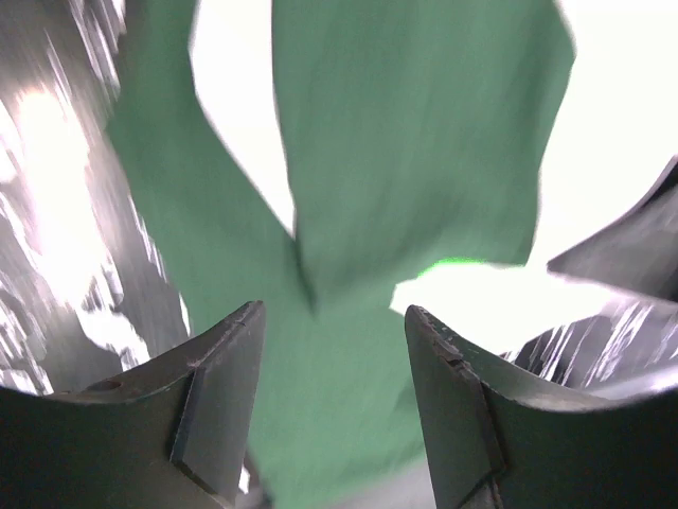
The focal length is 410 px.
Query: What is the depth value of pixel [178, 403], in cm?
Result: ~7.3 cm
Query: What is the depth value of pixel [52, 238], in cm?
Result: ~21.2 cm
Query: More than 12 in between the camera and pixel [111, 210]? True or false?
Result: false
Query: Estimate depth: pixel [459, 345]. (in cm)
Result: ~10.3 cm
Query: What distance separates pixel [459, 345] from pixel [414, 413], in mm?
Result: ~319 mm
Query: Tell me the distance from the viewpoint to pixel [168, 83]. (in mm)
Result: ~202 mm
